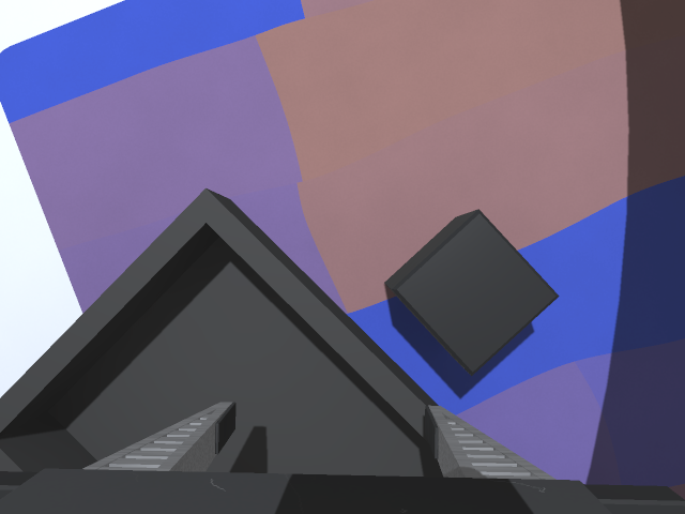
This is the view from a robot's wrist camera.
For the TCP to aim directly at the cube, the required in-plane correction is 4 cm to the right and 4 cm up.
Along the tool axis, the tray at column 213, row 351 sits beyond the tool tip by 4 cm.
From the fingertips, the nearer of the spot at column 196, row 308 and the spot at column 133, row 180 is the spot at column 196, row 308.
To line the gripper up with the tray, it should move 5 cm to the left and 1 cm up.
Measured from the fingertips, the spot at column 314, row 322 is 3 cm away.
